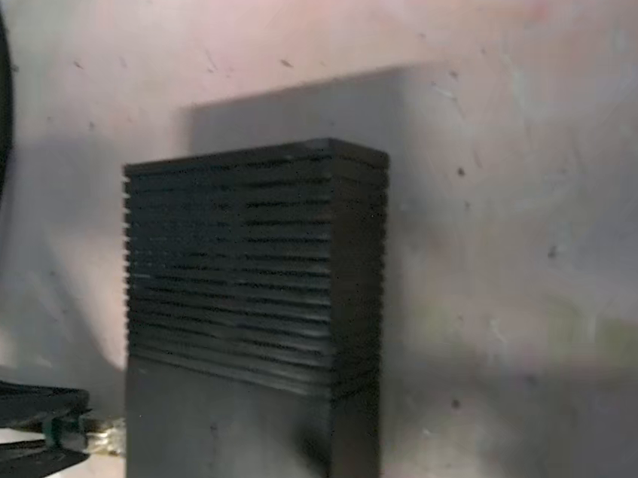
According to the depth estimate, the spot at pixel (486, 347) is 12 centimeters from the camera.
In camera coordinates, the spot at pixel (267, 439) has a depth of 11 centimeters.
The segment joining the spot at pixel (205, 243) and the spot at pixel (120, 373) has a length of 9 centimeters.
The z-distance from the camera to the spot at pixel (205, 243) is 12 centimeters.
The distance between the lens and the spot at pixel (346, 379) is 11 centimeters.
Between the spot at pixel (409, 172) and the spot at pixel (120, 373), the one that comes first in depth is the spot at pixel (409, 172).
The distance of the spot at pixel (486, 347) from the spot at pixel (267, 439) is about 5 centimeters.
